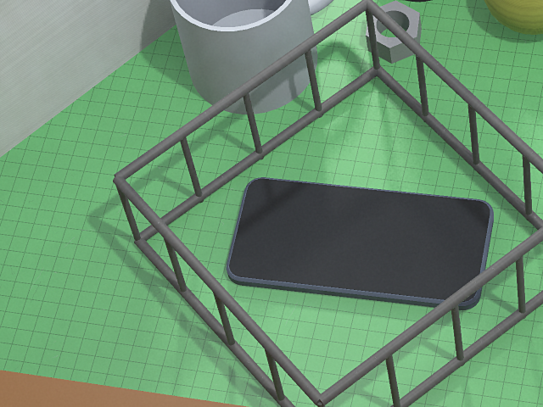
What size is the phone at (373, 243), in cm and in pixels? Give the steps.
Real size ≈ 15.2 cm
Endpoints: (235, 228), (487, 256)
Size in pixels = √((487 - 235)² + (256 - 228)²) = 254 px
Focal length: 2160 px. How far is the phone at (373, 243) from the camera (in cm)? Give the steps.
Depth = focal length × real size / size in pixels = 2160 × 15.2 / 254 = 129.3 cm
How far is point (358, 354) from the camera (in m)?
1.245
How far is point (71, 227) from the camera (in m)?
1.316
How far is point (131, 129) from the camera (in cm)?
135.0
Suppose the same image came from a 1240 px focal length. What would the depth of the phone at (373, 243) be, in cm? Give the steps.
Depth = focal length × real size / size in pixels = 1240 × 15.2 / 254 = 74.2 cm
